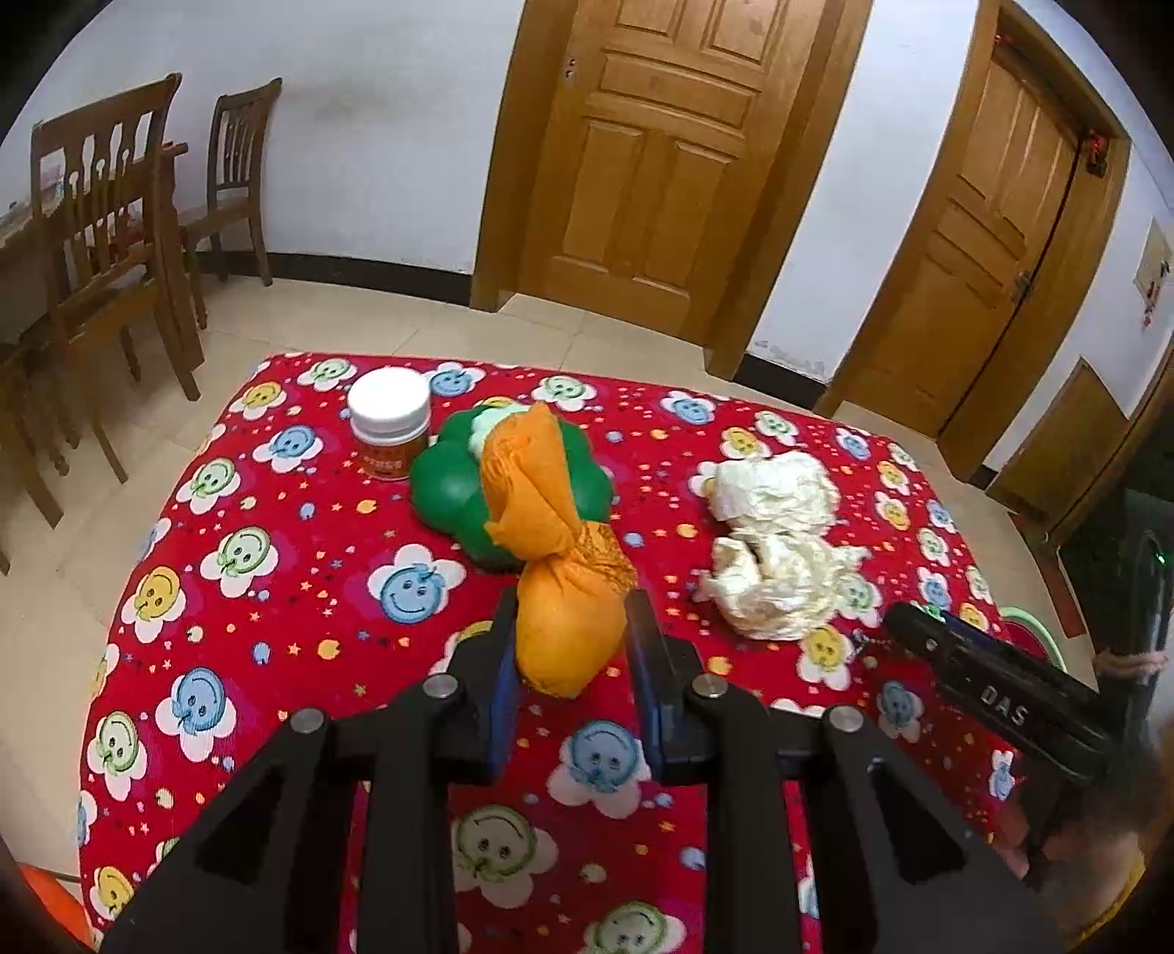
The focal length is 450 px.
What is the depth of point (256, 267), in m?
1.42
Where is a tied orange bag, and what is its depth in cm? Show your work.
Location: (577, 581)
Opposite edges: (527, 411), (590, 679)
Apparent span = √((590 - 527)² + (679 - 411)²) = 275 px
Real span ≈ 6.7 cm
Depth = focal length · real span / apparent span = 450 · 6.7 / 275 = 11.0 cm
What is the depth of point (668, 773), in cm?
6.5
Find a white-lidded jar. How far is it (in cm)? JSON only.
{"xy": [389, 402], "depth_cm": 19.1}
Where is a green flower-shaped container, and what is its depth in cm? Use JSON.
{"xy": [446, 475], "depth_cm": 19.0}
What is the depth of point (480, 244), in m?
1.34
